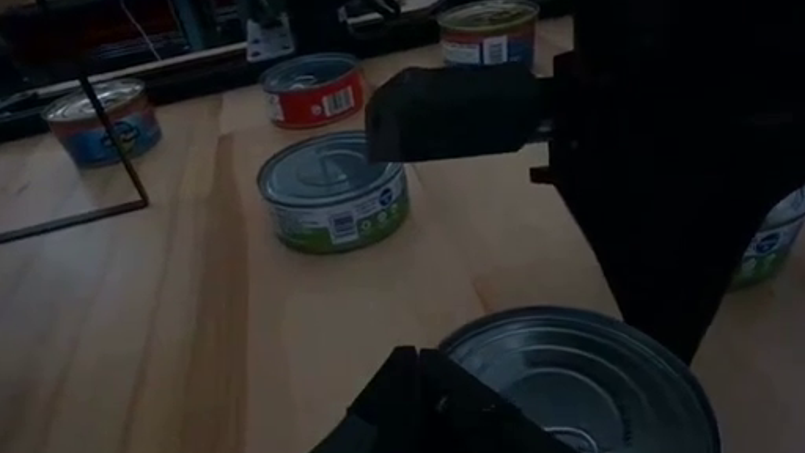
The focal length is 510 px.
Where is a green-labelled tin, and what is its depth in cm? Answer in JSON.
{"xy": [337, 195], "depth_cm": 26.1}
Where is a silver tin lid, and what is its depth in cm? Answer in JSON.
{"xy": [595, 383], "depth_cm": 15.2}
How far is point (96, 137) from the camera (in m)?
0.40
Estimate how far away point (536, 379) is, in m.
0.16
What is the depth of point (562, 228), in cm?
26.2
